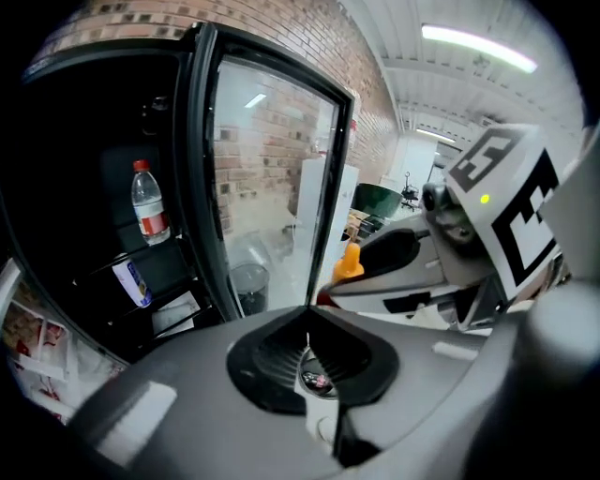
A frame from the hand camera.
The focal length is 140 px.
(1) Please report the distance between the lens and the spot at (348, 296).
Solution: 11.0 cm
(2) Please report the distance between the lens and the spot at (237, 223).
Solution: 26.9 cm
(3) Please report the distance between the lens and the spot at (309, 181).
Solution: 37.8 cm
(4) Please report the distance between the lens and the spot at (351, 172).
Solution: 79.6 cm
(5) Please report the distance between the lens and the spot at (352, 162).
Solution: 157.4 cm
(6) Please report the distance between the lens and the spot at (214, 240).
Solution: 20.8 cm
